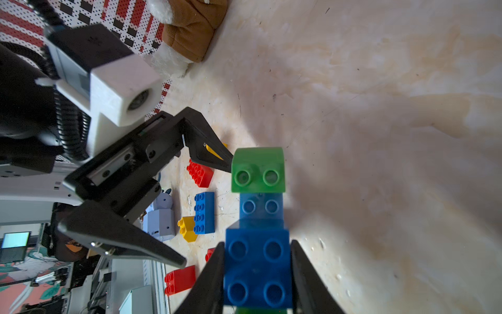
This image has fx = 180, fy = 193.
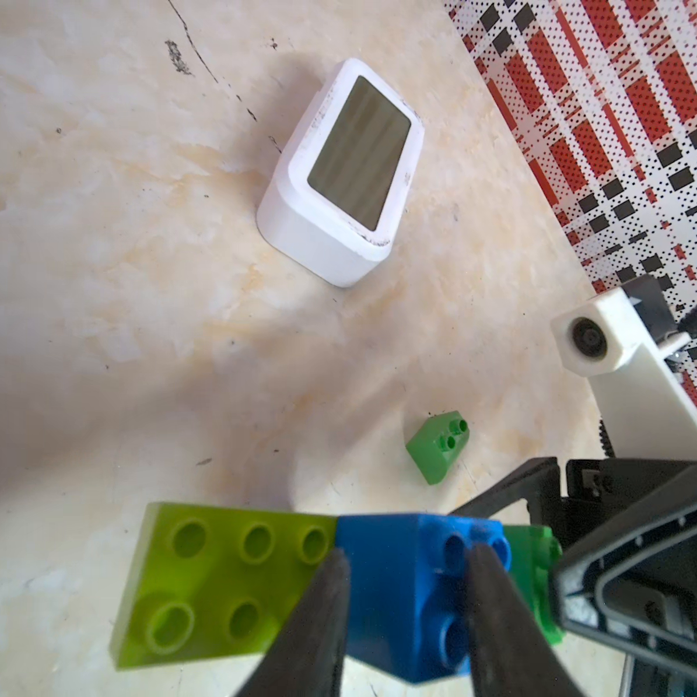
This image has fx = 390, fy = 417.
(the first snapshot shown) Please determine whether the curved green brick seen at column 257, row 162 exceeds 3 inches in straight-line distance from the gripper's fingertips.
Nope.

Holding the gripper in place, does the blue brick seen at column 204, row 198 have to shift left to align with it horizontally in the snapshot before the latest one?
Nope.

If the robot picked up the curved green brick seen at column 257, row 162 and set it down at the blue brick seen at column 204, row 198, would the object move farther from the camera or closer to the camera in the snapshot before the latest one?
Farther.

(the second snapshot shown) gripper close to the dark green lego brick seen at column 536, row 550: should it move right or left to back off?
Left.

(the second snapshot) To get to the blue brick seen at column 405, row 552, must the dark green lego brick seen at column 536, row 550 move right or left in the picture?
Left.

